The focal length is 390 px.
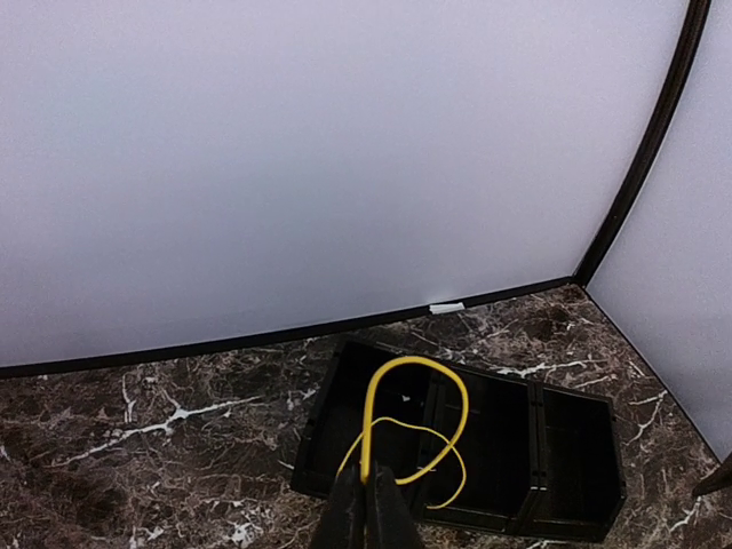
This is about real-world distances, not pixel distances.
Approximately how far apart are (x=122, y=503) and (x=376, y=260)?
443mm

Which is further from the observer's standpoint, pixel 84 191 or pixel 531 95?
pixel 531 95

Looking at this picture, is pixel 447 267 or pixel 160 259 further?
pixel 447 267

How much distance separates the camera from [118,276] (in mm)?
407

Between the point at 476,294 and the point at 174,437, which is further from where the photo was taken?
the point at 476,294

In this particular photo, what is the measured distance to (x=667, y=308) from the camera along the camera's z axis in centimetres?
59.3

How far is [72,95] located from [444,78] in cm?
38.1

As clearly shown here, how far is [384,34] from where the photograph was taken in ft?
1.11

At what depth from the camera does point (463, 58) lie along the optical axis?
38.0cm

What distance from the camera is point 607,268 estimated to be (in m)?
0.73

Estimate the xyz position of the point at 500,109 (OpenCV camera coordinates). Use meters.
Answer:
(0.181, -0.210, 0.442)

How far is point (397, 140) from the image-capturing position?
16.82 inches

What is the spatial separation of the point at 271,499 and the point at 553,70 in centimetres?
61.6

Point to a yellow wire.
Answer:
(368,424)

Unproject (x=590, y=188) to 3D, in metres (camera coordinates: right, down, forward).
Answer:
(0.422, -0.158, 0.609)

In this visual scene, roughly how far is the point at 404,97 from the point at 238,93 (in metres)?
0.17

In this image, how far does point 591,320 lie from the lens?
64.9cm

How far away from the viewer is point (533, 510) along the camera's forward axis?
32.2 cm
